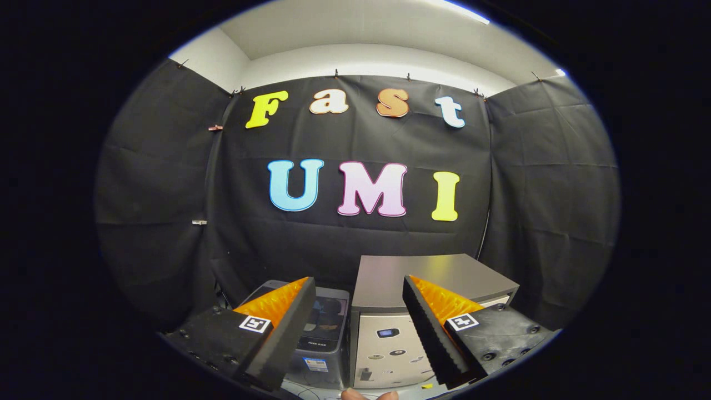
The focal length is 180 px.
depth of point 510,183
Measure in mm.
787 millimetres
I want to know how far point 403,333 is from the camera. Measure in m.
0.27 metres
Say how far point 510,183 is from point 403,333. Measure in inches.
41 inches
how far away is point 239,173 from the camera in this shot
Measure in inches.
37 inches
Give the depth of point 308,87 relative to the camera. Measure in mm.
925 millimetres
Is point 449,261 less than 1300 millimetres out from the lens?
yes
